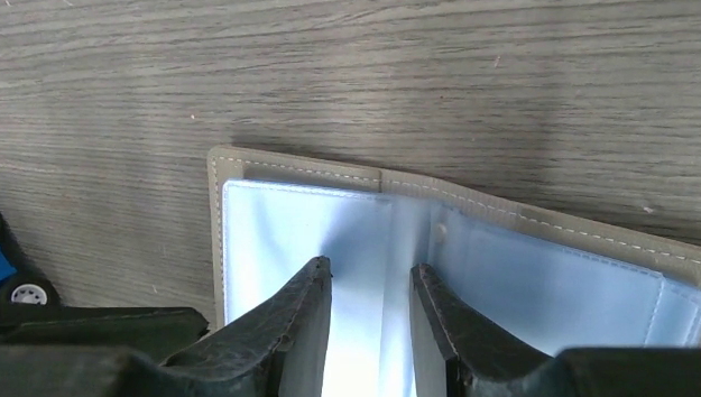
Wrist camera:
Question: Pixel 275,97 closer than pixel 151,103? True or false?
Answer: true

Question: Pixel 597,238 closer than pixel 15,332? True or false?
Answer: true

Question: Pixel 625,7 closer than pixel 132,100? True or false?
Answer: true

Question: Check whether the distance from the camera to pixel 514,44 is below 0.083 m. True or false?
Answer: false

